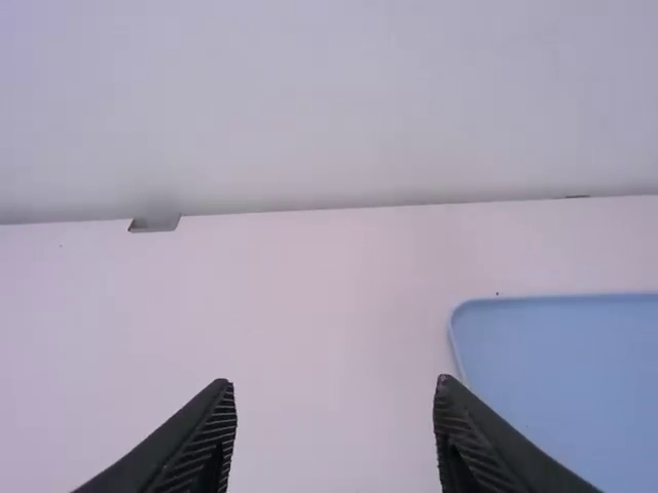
**Question:** Depth comparison between the surface at (555, 381) and the surface at (337, 317): which is farther? Reply in plain English.
**Answer:** The surface at (337, 317) is farther.

**Question:** is the surface at (152, 465) behind the surface at (196, 272) depth-wise
(Y/N)
**Answer:** N

**Question:** Range to the surface at (81, 167)? Reply in plain English.
**Answer:** About 519 millimetres from the camera.

**Question:** Depth of the surface at (585, 38) from the viewer? Reply in plain English.
**Answer:** Close to 423 millimetres.

**Question:** I want to know how far the surface at (377, 377) is from the camera. Reply in plain English.
**Answer:** Approximately 354 millimetres.

